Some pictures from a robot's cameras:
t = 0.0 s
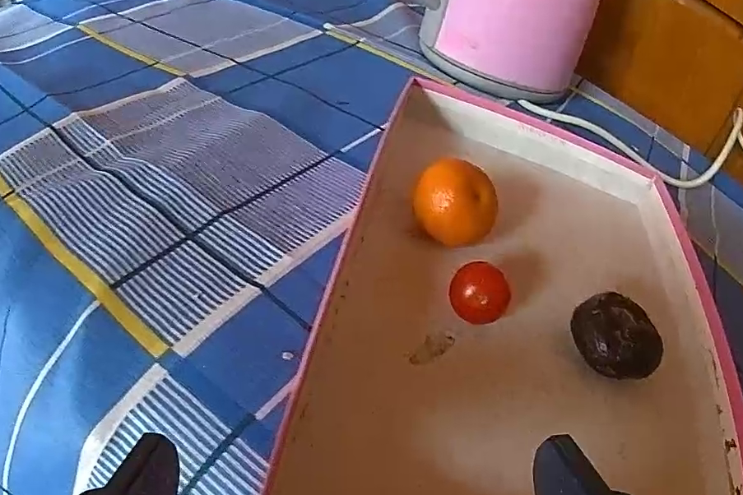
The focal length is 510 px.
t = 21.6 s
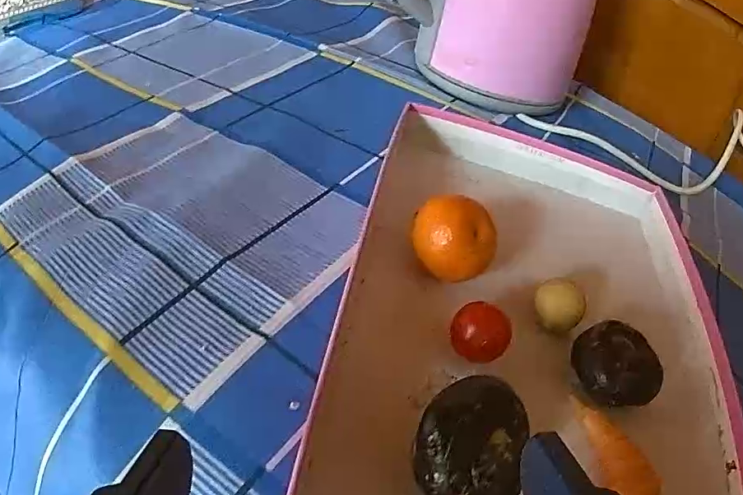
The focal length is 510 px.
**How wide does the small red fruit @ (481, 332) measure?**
26 mm

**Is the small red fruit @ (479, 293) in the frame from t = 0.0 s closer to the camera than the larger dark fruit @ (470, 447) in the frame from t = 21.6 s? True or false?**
false

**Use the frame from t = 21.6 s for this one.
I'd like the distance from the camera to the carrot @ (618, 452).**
175 mm

